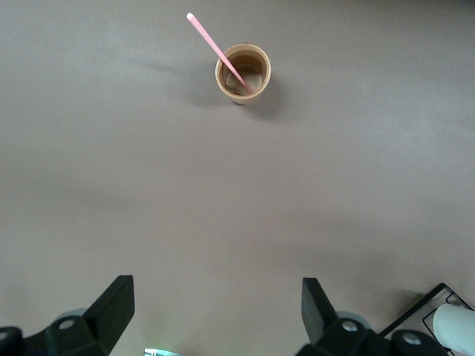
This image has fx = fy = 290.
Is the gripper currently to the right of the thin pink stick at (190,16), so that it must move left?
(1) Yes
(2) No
(1)
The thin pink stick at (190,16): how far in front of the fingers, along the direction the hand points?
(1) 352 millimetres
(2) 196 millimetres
(2)
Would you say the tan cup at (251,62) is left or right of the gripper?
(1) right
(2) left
(1)
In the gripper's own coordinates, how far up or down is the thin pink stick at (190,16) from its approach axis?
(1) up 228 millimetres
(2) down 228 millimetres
(1)
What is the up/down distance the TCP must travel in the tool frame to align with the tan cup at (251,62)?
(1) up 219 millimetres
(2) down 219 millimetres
(1)
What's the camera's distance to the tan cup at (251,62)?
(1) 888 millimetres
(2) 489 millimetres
(2)
